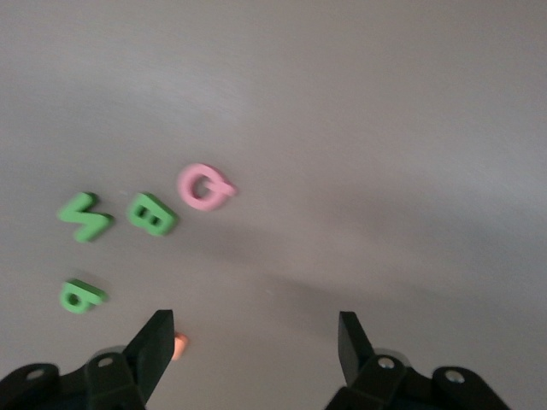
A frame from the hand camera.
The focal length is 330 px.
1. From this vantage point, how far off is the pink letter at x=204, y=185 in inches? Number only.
9.7
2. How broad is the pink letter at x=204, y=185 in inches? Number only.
1.4
